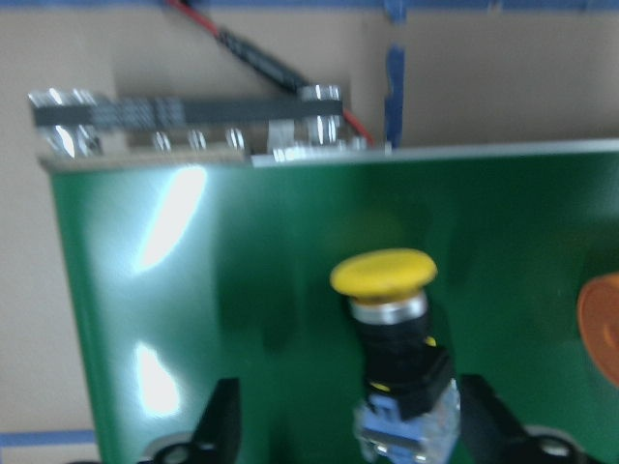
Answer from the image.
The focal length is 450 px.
Find the distance between the spot at <57, 169> and the camera.
approx. 166 mm
How much distance separates the camera from the spot at <525, 310>?
approx. 192 mm
For this image, determine the depth of the spot at <478, 90>.
approx. 242 mm
How far is the spot at <478, 90> to the spot at <307, 350>?
approx. 165 mm
Need depth of the spot at <307, 350> from the camera.
approx. 189 mm
Measure how far the spot at <57, 169> and the spot at <257, 402> are from each other.
approx. 122 mm
The spot at <100, 418> is how far from the spot at <254, 315>?
approx. 80 mm
